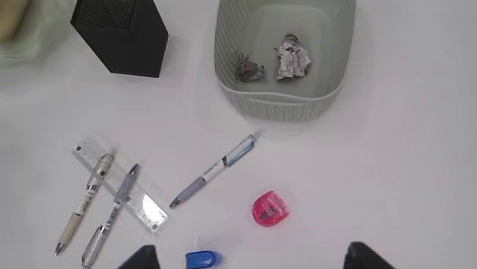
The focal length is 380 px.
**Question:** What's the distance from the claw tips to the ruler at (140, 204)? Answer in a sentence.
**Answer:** I estimate 396 millimetres.

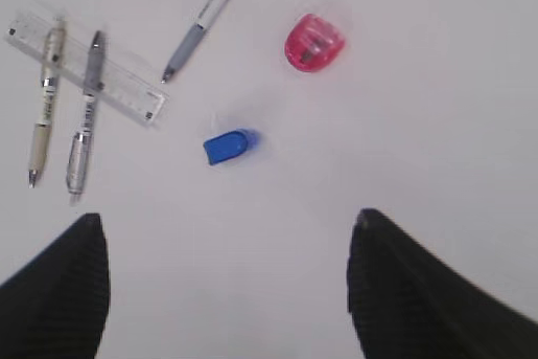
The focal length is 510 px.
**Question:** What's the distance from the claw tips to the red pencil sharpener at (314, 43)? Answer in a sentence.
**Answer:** I estimate 279 millimetres.

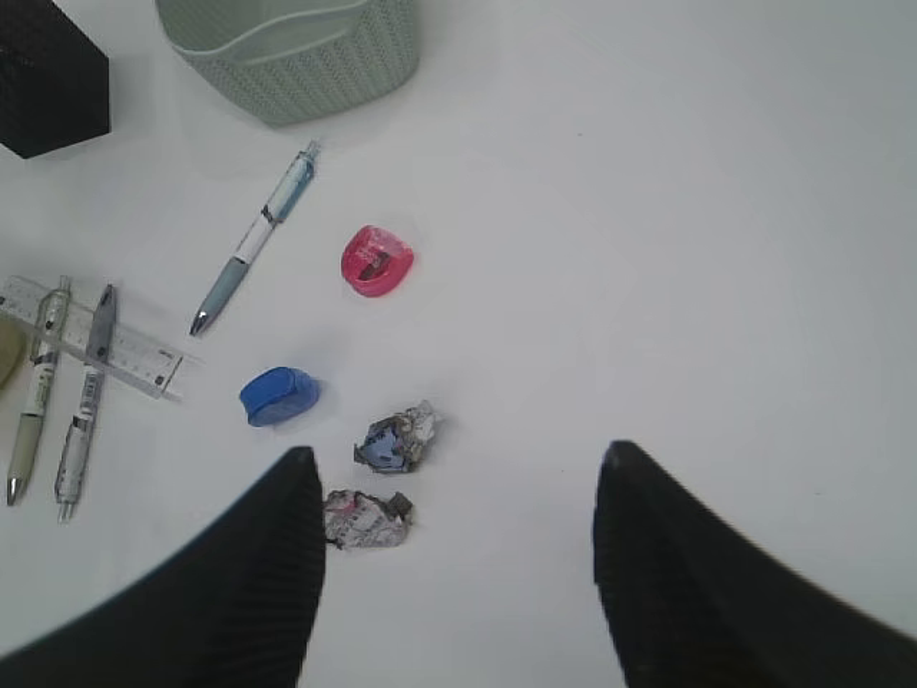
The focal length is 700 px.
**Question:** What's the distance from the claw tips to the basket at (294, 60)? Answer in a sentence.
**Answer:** I estimate 356 millimetres.

